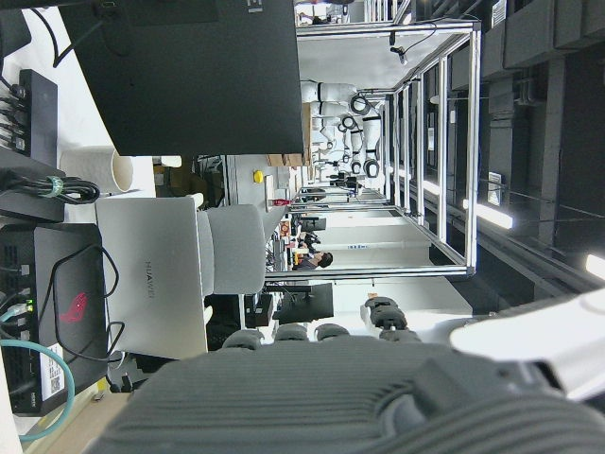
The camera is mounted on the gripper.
<question>Between the spot located at (151,279) and point (211,53), which is nearer the lens?</question>
<answer>Point (211,53) sits closer.</answer>
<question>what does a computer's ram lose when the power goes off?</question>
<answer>the data stored in it</answer>
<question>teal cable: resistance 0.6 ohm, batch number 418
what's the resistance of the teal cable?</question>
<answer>0.6 ohm</answer>
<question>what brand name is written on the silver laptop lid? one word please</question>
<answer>huawei</answer>
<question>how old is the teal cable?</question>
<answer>can't tell its age from a photo.</answer>
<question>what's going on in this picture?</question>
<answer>it's a sideways view of a workshop or lab, with electronics and cables on a table, white robot arms and metal frames further back, and a blurry grey ribbed object up close.</answer>
